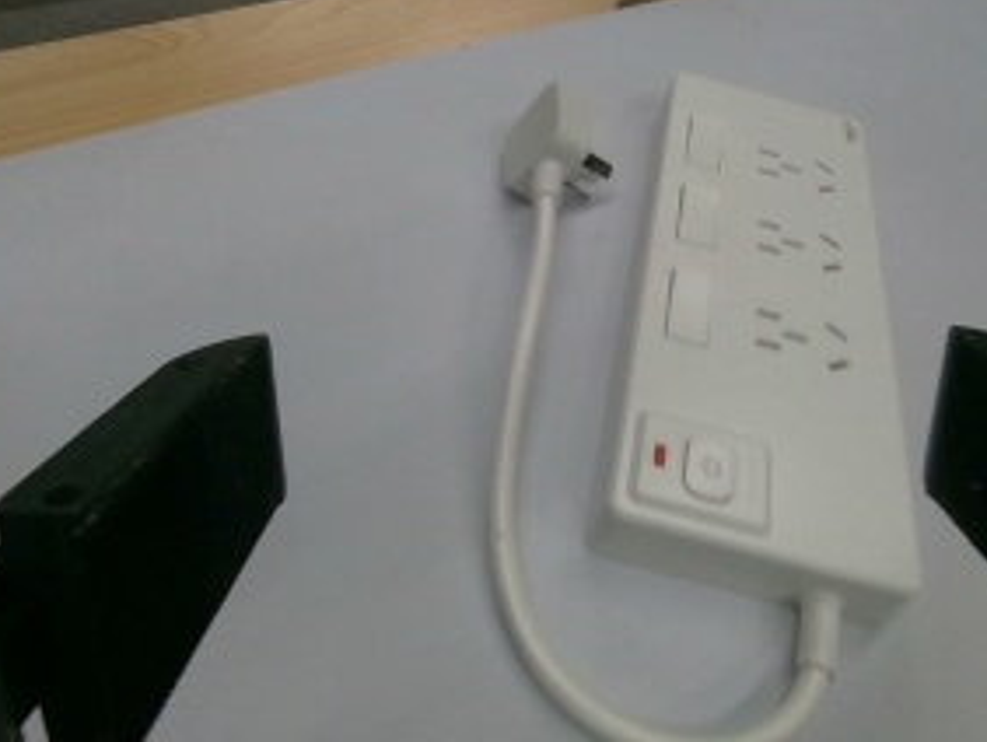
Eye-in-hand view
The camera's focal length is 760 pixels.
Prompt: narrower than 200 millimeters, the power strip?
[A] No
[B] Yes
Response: [B] Yes

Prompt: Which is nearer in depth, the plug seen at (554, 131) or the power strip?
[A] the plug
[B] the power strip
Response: [B] the power strip

